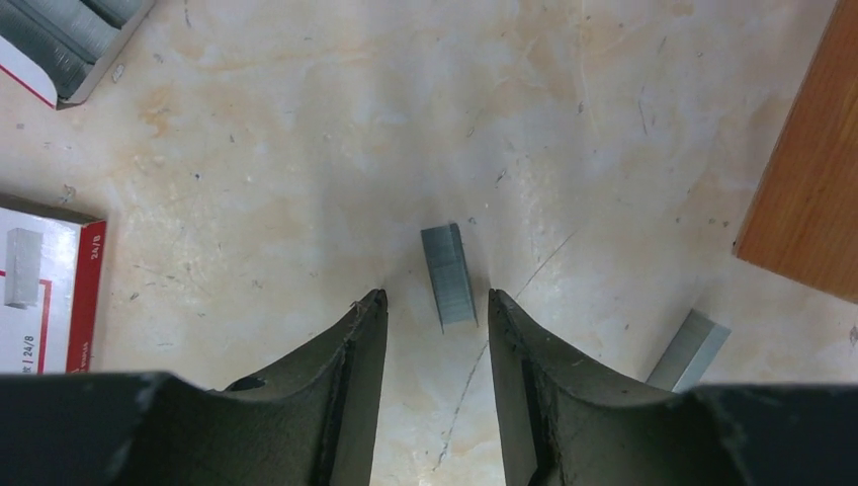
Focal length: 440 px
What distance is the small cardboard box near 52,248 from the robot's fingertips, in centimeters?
About 11.9 cm straight-line.

